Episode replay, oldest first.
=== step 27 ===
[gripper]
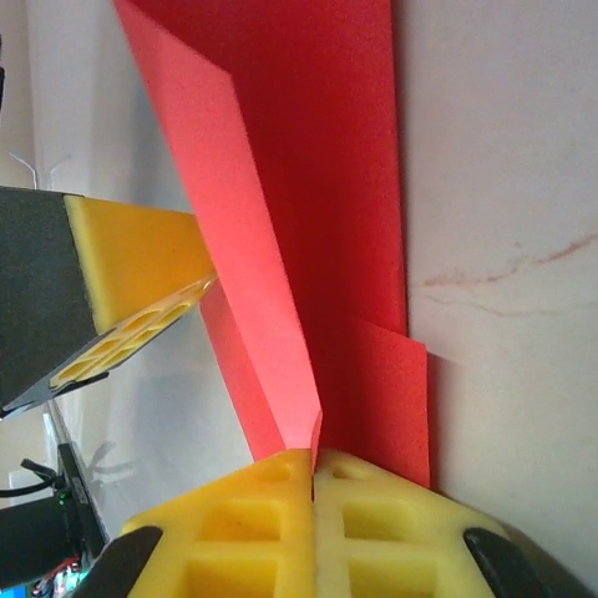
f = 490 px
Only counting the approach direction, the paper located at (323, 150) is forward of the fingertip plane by 0.02 m.
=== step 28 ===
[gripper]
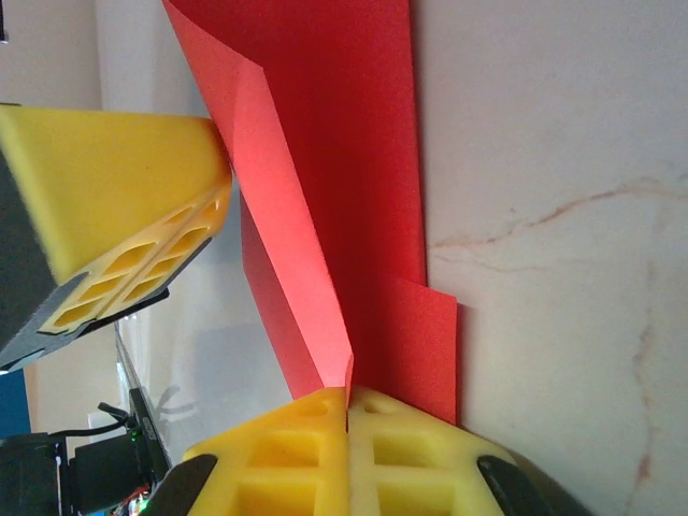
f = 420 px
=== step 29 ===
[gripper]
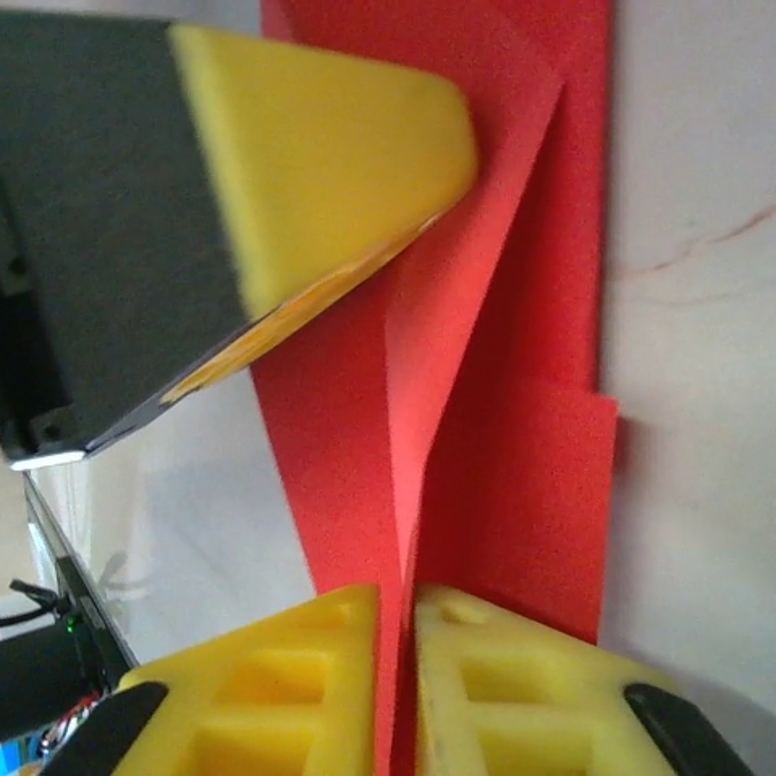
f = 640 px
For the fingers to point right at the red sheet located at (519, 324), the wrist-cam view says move up.
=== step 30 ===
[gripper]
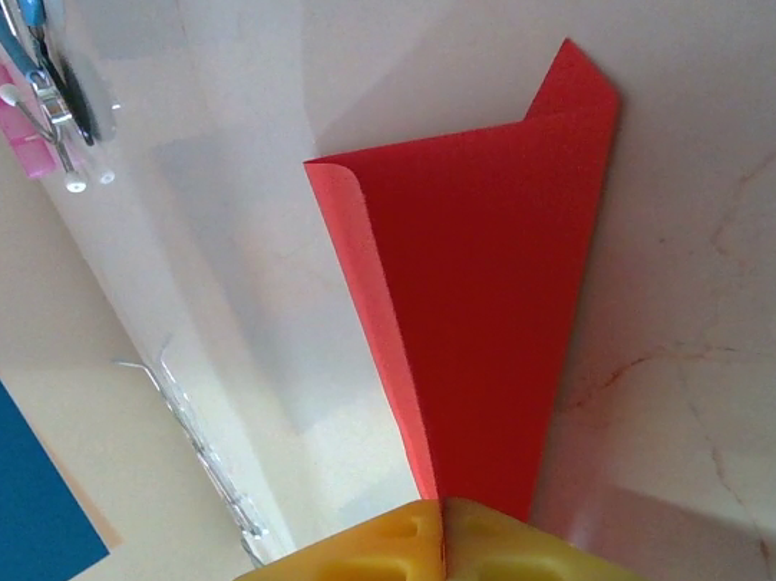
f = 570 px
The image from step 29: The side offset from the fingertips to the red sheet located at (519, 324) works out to 0.02 m to the right.
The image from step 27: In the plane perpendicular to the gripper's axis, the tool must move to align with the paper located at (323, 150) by 0.00 m to the right and 0.06 m up.
